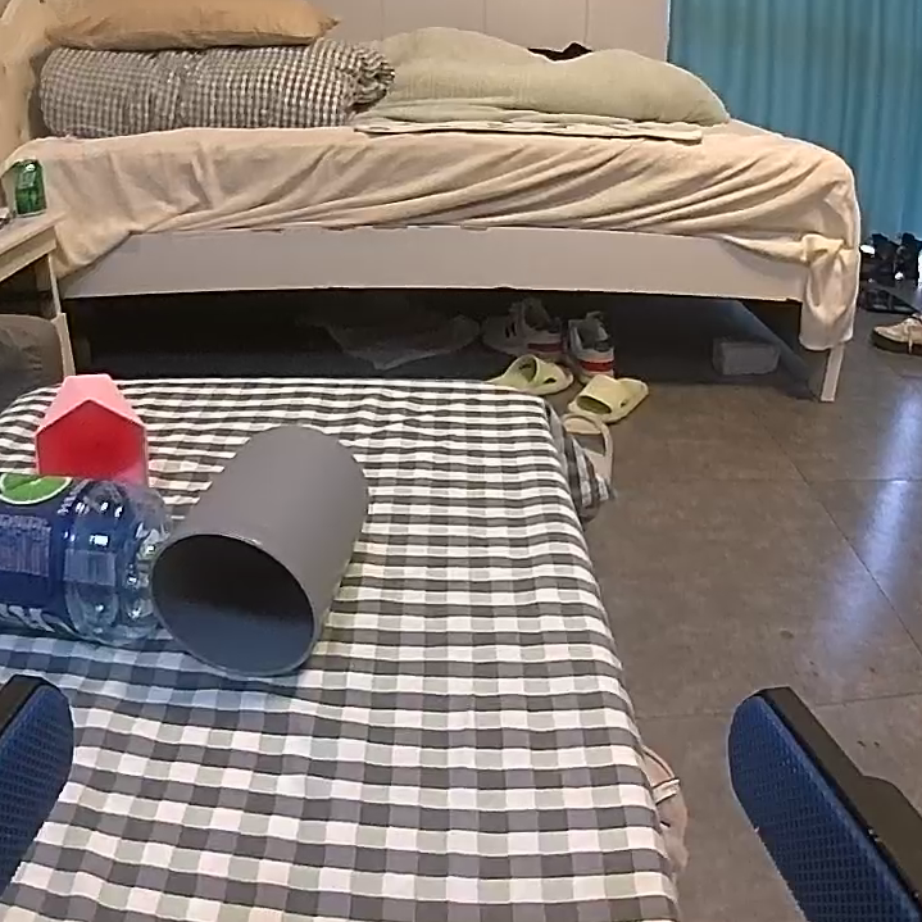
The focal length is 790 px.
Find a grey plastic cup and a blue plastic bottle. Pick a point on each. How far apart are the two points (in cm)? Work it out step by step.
Grey plastic cup: at (245, 582), depth ≈ 34.3 cm
Blue plastic bottle: at (23, 554), depth ≈ 29.6 cm
Offset in the image plane ≈ 8.7 cm
Depth offset = 34.3 - 29.6 = 4.7 cm
Distance = sqrt(offset in the image plane^2 + depth offset^2) = sqrt(8.7^2 + 4.7^2) = 9.9 cm
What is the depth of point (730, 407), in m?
1.743
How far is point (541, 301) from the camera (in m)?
1.980
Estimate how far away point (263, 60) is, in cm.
169.6
